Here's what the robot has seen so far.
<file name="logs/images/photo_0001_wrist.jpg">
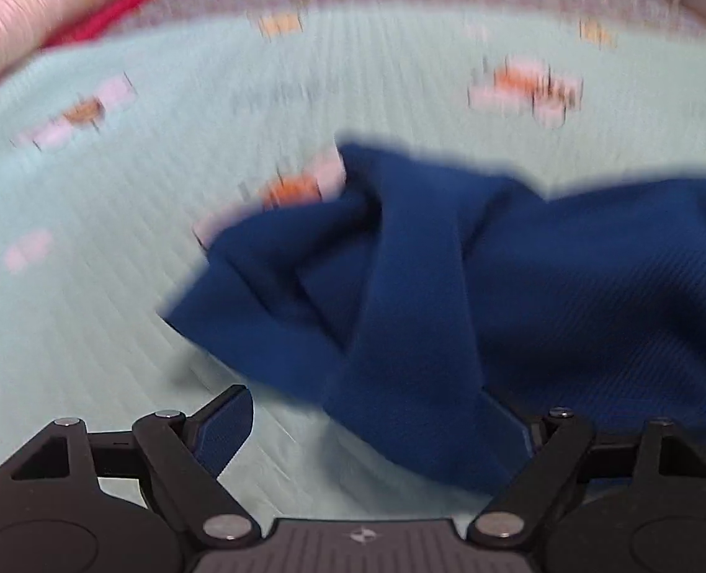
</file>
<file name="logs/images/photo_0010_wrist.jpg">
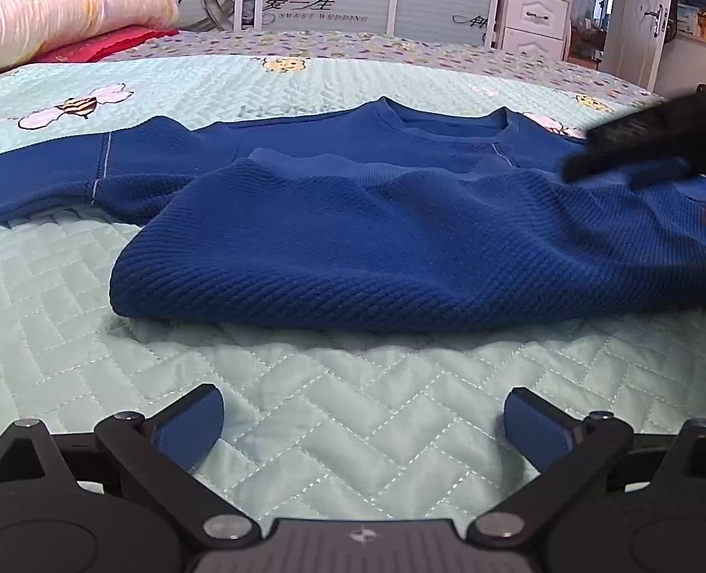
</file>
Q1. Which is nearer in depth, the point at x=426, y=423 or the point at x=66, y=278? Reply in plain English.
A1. Of the point at x=426, y=423 and the point at x=66, y=278, the camera is closer to the point at x=426, y=423.

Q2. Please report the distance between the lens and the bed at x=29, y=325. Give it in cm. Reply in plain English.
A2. The distance from the camera to the bed at x=29, y=325 is 16.0 cm.

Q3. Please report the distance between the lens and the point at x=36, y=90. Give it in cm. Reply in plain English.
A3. The distance from the camera to the point at x=36, y=90 comes out to 50.7 cm.

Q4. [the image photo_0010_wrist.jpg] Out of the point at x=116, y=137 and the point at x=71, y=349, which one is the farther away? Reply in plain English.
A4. Between the point at x=116, y=137 and the point at x=71, y=349, the more distant from the lens is the point at x=116, y=137.

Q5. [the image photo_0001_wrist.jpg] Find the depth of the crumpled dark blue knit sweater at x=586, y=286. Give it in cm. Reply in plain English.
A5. Measured from the camera, the crumpled dark blue knit sweater at x=586, y=286 is 18.0 cm away.

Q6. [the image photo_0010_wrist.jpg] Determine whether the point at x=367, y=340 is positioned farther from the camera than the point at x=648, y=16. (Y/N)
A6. N

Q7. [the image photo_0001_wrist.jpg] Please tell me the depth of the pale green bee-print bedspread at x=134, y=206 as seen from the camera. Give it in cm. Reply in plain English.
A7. The pale green bee-print bedspread at x=134, y=206 lies at roughly 34.9 cm from the camera.

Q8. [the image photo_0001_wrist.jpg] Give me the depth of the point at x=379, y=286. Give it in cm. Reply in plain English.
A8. From the lens, the point at x=379, y=286 is about 18.7 cm away.

